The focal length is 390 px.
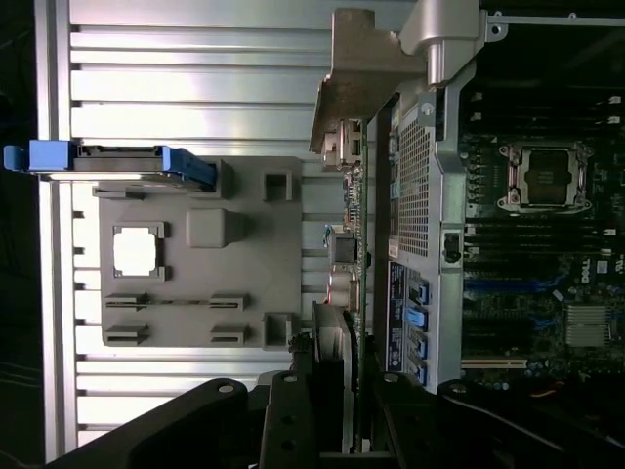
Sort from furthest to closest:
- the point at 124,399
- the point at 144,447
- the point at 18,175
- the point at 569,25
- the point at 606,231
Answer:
the point at 18,175
the point at 124,399
the point at 606,231
the point at 569,25
the point at 144,447

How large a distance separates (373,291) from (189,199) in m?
0.224

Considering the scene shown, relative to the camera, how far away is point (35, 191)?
4.232 ft

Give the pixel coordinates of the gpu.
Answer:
(354, 244)

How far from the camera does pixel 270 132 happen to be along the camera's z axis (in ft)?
1.372

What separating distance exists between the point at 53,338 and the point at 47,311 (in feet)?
0.103

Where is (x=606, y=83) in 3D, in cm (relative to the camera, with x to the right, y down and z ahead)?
(29.9, -15.8, 38.5)

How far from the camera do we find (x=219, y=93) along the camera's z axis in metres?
0.416

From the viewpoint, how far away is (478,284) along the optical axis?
409 millimetres

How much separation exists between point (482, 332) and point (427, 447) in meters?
0.379

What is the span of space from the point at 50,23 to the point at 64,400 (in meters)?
0.419

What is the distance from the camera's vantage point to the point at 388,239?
40.8cm

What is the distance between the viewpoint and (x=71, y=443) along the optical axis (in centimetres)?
43.6

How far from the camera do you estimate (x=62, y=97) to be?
1.363ft

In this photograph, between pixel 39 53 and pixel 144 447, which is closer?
pixel 144 447

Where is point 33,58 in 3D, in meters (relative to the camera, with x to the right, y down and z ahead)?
(-0.943, -0.615, 1.290)

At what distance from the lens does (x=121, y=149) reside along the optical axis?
0.265 m

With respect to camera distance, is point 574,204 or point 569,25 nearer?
point 569,25
